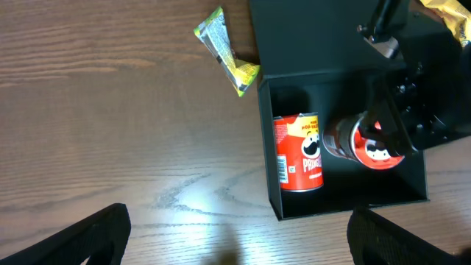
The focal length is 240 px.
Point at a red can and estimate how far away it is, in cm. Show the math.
Position in the image: (296, 127)
Opposite edges: (295, 114), (302, 191)
Size in the image = √((302 - 295)² + (191 - 114)²) = 77 px
Real size ≈ 9.9 cm
Distance = focal length · real size / size in the image = 240 · 9.9 / 77 = 30.9 cm
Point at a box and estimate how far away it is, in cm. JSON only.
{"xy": [321, 62], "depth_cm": 29.5}
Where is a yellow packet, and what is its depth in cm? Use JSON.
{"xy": [455, 15], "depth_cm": 35.0}
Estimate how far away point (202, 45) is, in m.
0.371
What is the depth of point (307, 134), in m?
0.311
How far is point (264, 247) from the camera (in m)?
0.388
